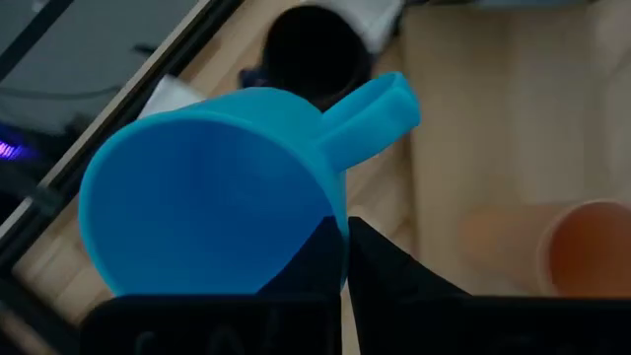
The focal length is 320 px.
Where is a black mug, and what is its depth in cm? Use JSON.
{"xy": [316, 63], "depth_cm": 28.8}
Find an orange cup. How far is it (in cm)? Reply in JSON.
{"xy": [548, 241], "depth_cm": 19.0}
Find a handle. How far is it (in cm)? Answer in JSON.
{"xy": [376, 114], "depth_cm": 9.3}
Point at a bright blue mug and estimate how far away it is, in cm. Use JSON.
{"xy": [213, 187], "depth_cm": 14.5}
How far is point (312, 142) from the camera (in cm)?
9.7
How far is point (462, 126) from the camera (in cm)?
33.0
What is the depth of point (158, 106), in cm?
35.9
